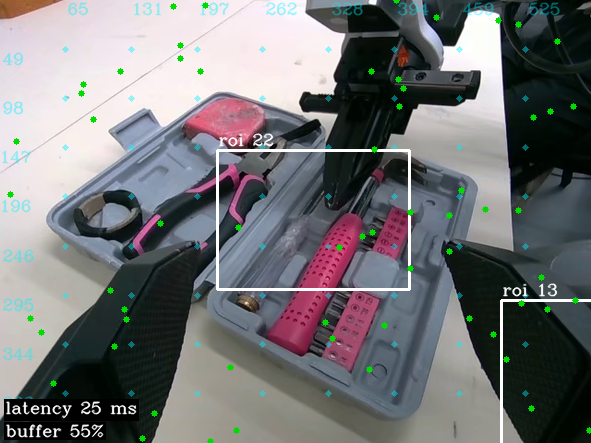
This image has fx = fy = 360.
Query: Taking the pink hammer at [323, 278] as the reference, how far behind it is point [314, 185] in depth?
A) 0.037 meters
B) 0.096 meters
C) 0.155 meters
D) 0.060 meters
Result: D
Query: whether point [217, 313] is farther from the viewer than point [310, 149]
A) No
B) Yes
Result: A
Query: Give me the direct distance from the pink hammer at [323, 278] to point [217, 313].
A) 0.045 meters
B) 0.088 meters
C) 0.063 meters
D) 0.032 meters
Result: C
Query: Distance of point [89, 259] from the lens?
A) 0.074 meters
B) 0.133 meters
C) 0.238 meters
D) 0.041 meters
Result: C
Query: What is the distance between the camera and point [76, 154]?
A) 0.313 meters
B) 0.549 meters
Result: A
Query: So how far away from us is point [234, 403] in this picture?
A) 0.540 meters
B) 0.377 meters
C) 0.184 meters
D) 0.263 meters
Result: C
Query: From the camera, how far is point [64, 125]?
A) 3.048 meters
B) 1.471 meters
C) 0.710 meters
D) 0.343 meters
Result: D
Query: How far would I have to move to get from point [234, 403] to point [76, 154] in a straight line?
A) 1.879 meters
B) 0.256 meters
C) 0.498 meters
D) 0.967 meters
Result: B
